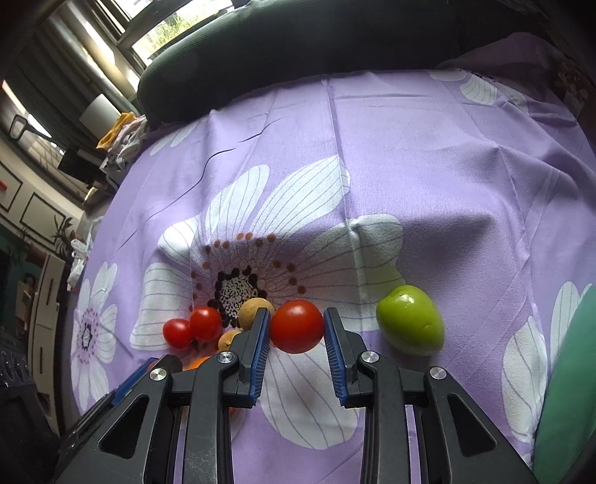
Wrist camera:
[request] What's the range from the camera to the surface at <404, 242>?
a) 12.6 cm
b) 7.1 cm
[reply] a
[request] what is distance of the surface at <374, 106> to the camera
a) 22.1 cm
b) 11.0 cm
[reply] a
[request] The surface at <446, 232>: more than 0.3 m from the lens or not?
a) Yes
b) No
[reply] b
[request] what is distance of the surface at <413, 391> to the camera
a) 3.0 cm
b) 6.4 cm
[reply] b
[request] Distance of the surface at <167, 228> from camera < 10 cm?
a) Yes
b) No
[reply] b
